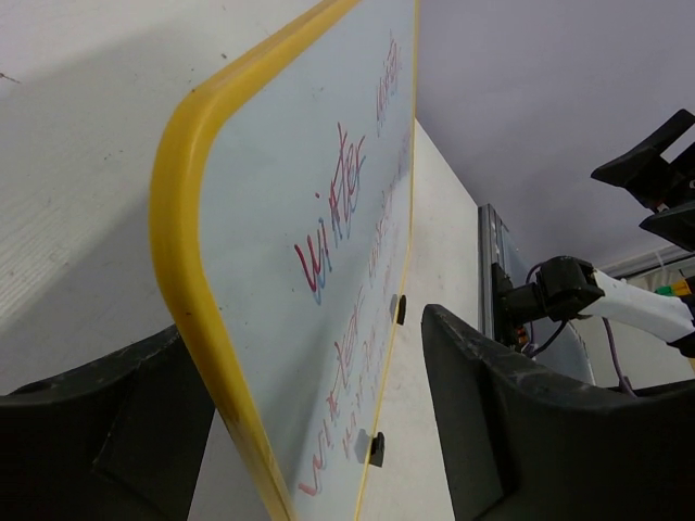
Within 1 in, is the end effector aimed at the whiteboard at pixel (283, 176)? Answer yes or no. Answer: No
